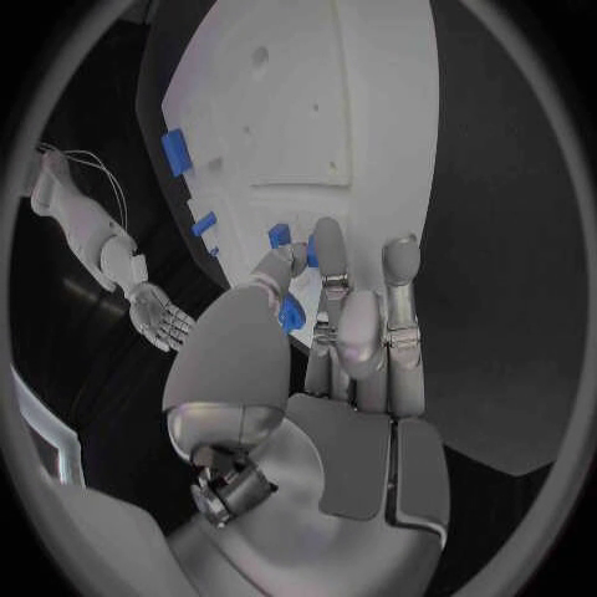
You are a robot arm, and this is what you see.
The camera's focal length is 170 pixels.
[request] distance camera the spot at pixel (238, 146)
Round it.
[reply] Depth: 14 cm.
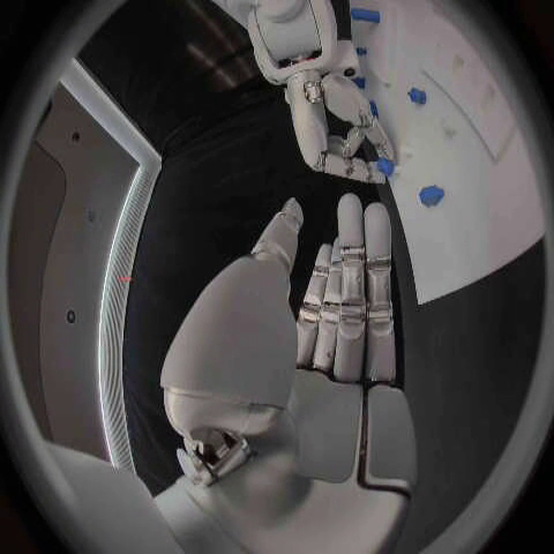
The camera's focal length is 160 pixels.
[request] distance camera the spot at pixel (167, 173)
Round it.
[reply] Depth: 122 cm.
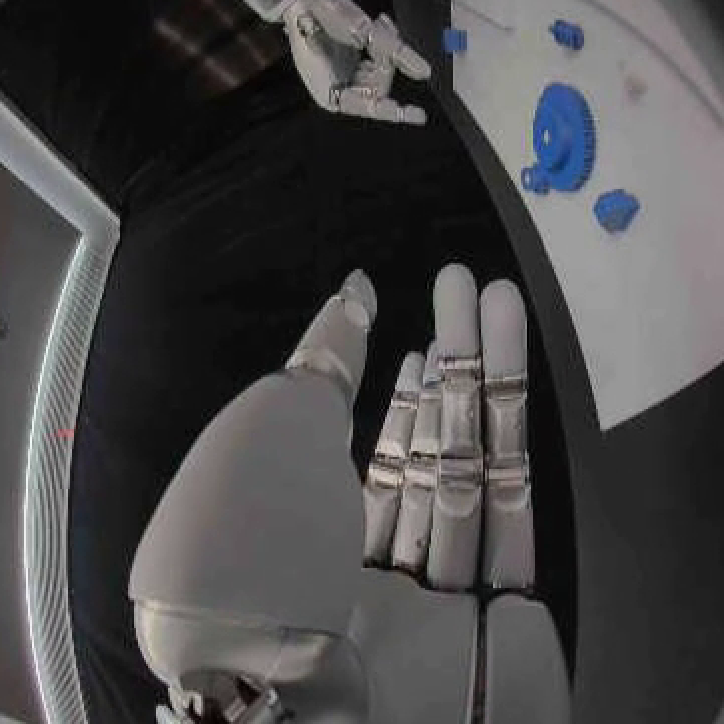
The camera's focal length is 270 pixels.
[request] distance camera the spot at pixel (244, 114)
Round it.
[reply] Depth: 124 cm.
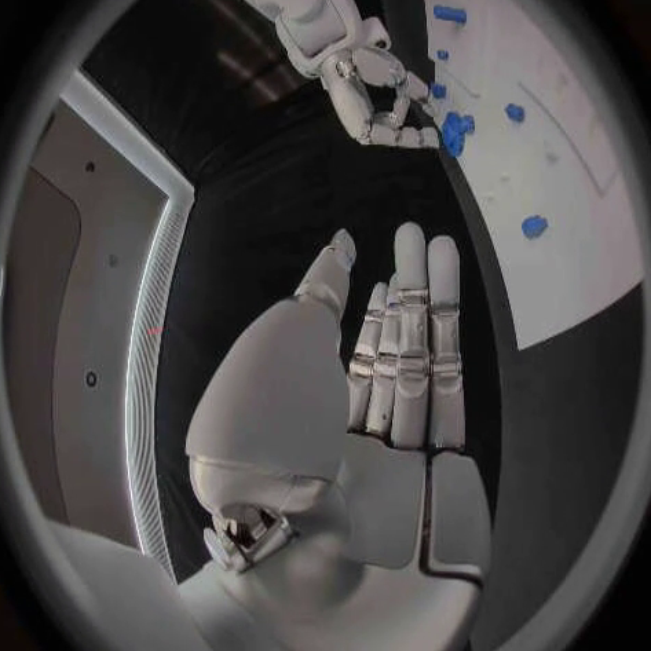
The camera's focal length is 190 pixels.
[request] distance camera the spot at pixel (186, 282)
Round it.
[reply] Depth: 101 cm.
